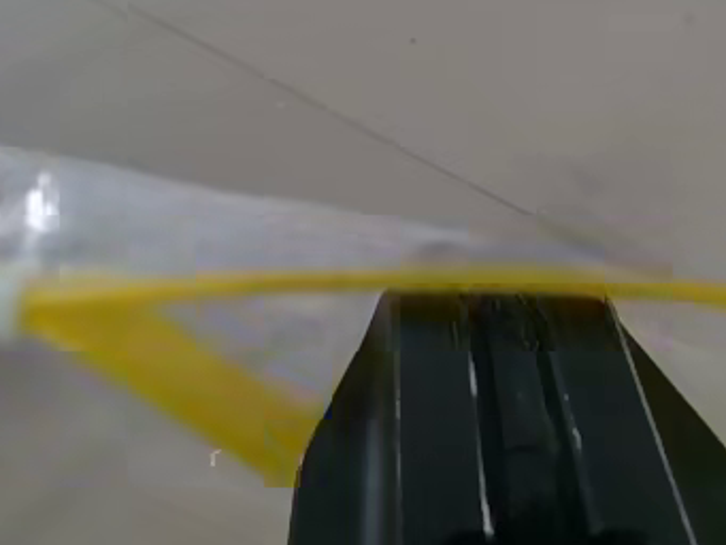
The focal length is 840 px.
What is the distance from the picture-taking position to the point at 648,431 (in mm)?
66

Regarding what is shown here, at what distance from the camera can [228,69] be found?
29.5 centimetres

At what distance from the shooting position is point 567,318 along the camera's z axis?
7.6 centimetres

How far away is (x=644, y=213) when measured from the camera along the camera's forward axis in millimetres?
252

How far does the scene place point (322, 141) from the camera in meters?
0.270

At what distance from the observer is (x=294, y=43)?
0.305 meters

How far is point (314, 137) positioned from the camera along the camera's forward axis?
10.71 inches

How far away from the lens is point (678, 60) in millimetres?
302

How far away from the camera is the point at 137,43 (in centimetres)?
30.4
